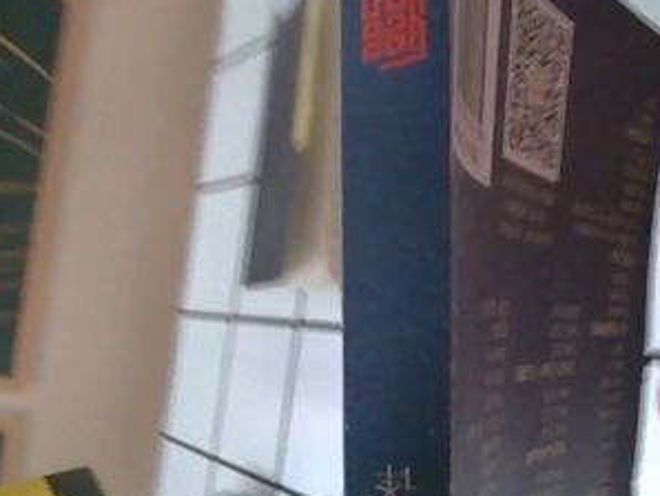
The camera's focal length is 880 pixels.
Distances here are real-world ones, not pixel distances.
- pixel (x=627, y=147)–pixel (x=145, y=446) distance: 64 cm
- farthest of pixel (x=386, y=129) and pixel (x=229, y=160): pixel (x=229, y=160)
- pixel (x=627, y=147) z distance from camera: 16 cm
- Distance (pixel (x=229, y=160), pixel (x=200, y=182)): 6 cm
